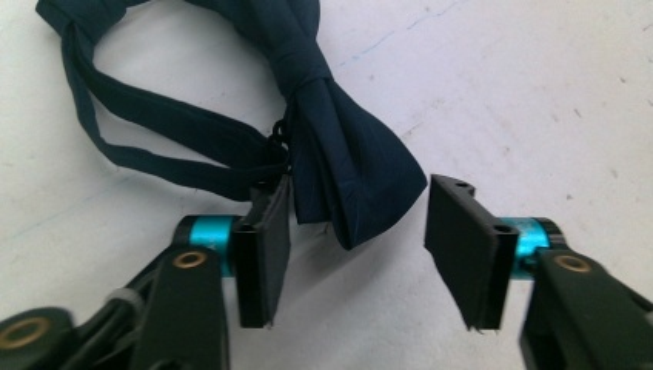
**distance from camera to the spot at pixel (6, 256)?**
About 95 millimeters.

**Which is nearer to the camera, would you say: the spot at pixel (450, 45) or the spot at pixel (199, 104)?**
The spot at pixel (199, 104).

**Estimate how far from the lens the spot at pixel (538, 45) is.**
About 166 millimeters.

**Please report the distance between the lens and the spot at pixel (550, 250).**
About 67 millimeters.

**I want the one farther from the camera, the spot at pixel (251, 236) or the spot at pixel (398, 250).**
The spot at pixel (398, 250).

